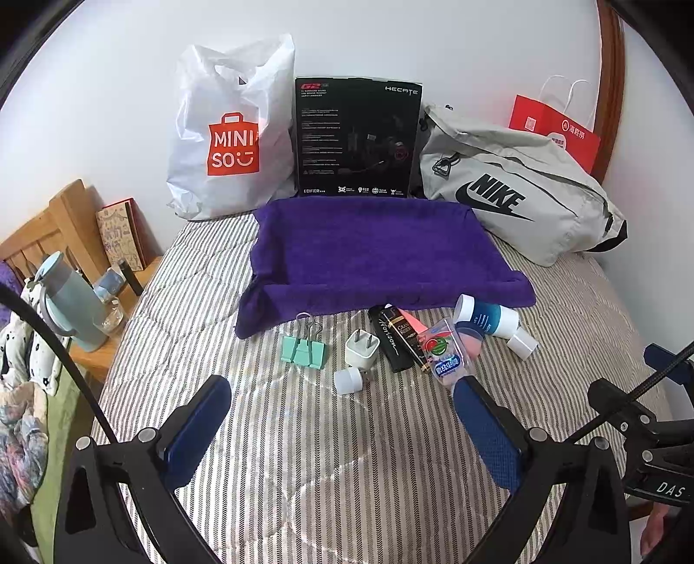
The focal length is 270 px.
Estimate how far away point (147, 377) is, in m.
0.233
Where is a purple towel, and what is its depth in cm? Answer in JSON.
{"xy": [324, 255], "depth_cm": 36.0}
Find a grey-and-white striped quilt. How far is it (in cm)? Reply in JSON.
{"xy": [307, 473], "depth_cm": 18.6}
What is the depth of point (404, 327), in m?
0.265
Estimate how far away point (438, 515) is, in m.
0.157
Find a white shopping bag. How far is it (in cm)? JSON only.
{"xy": [232, 157], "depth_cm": 34.1}
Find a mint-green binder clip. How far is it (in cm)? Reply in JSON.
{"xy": [299, 351], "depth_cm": 25.5}
